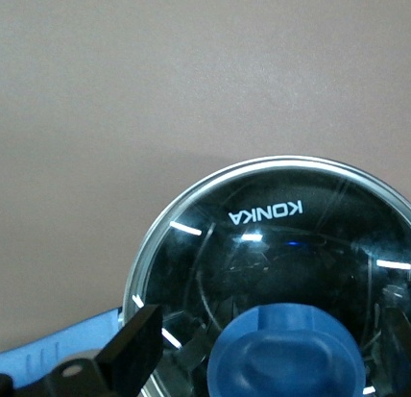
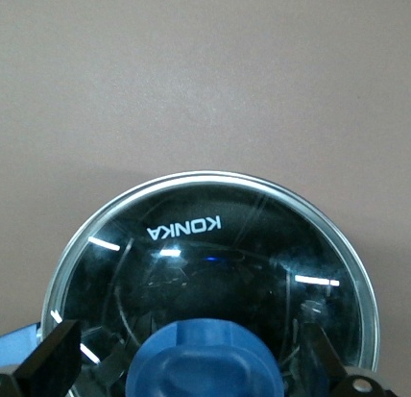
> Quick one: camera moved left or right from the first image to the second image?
right
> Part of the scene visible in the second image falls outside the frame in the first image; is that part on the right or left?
right
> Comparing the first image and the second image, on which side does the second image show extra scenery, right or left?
right
